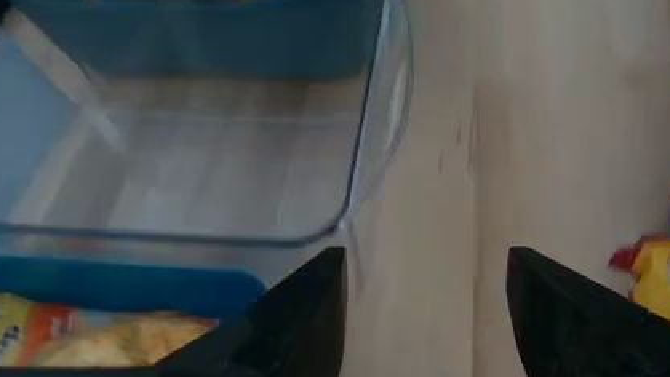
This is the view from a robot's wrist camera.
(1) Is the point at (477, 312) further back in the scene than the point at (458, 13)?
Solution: No.
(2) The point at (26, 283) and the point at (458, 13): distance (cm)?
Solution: Around 31.1 cm, point to point.
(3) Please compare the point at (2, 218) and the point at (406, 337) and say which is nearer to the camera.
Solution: That would be the point at (406, 337).
